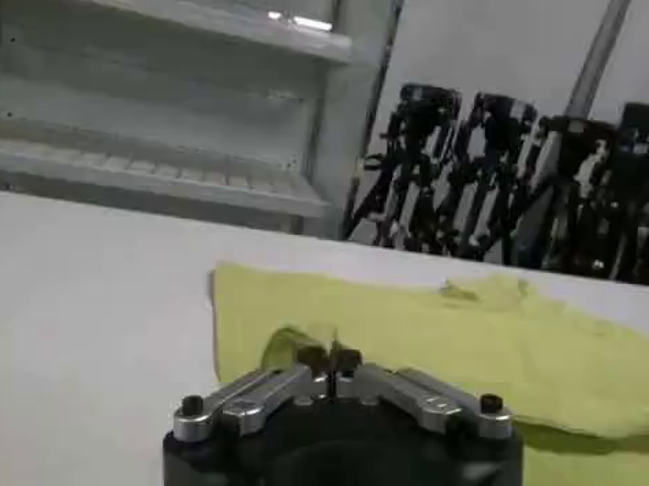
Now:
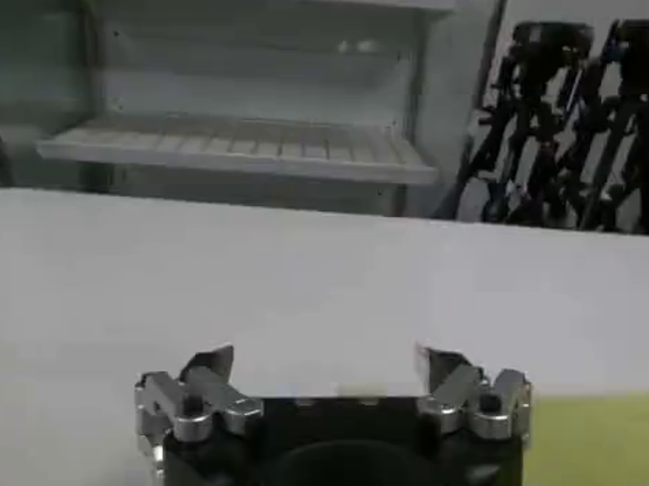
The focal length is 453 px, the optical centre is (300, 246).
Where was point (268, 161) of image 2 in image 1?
[166, 182]
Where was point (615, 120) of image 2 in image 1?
[481, 177]
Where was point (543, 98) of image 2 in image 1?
[422, 150]
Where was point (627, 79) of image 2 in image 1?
[490, 143]
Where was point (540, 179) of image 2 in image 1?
[420, 221]
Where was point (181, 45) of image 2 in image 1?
[84, 61]
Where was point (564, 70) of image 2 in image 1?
[439, 127]
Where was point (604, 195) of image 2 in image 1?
[473, 242]
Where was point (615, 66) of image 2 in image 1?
[480, 130]
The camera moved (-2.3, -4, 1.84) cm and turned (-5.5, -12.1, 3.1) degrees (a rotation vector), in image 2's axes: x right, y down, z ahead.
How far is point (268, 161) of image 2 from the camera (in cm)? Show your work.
Match in image 1: (166, 182)
Lens distortion: small
Without the rotation = (166, 182) rotated by (5.5, 12.1, -3.1) degrees = (260, 145)
Shift in y = 145 - 161 = -16 px
Pixels from centre = 145 - 246 = -101 px
Depth = (focal length · move down - pixels from centre · move ahead) / shift = (453 · (-4) - (-101) · 1.84) / (-16) = (-1812 - (-185.84)) / (-16) = -1626.16 / (-16) = 101.6 cm
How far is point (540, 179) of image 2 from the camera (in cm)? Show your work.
Match in image 1: (420, 221)
Lens distortion: small
Without the rotation = (420, 221) rotated by (5.5, 12.1, -3.1) degrees = (529, 163)
Shift in y = 163 - 179 = -16 px
Pixels from centre = 163 - 246 = -83 px
Depth = (focal length · move down - pixels from centre · move ahead) / shift = (453 · (-4) - (-83) · 1.84) / (-16) = (-1812 - (-152.72)) / (-16) = -1659.28 / (-16) = 103.7 cm
